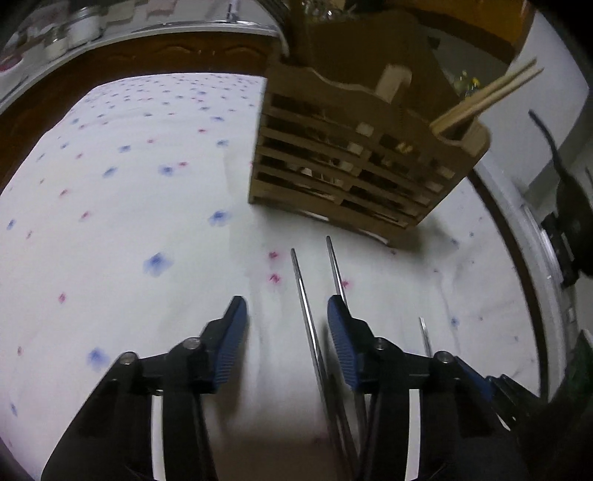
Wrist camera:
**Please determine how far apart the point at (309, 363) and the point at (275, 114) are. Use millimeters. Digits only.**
152

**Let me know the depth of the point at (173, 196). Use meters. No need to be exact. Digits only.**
0.17

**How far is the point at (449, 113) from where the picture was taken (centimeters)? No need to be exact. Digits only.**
12

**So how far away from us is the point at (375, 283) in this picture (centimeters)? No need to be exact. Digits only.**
17

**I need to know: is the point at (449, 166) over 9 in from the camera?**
No

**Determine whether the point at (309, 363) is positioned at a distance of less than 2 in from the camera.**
No

